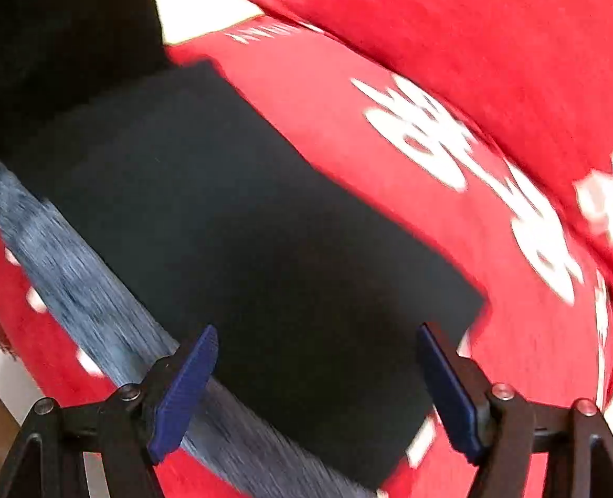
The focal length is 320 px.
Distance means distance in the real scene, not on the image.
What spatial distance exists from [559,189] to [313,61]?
370 millimetres

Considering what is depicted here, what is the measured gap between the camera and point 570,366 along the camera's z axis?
0.237 meters

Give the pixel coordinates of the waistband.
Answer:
[76,284]

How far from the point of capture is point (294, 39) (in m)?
0.381

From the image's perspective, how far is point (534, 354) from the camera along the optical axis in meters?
0.230

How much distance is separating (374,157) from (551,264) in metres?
0.251

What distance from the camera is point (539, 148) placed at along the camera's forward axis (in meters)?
0.320

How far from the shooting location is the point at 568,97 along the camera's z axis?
25.8 centimetres

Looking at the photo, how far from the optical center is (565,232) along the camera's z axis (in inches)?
13.89

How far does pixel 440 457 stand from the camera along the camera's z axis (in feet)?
0.568

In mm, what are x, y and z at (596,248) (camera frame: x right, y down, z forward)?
(425, 2, 330)

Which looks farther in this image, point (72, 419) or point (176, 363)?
point (176, 363)

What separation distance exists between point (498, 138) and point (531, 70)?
108mm

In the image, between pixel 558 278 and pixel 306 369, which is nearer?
pixel 306 369

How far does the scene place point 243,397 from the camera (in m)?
0.143

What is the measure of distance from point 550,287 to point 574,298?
0.059m

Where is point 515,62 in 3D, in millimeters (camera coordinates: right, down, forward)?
(244, -220, 275)

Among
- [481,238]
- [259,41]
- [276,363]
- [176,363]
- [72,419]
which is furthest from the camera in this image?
[259,41]

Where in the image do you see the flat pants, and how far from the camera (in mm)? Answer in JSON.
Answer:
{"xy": [245, 241], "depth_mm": 179}
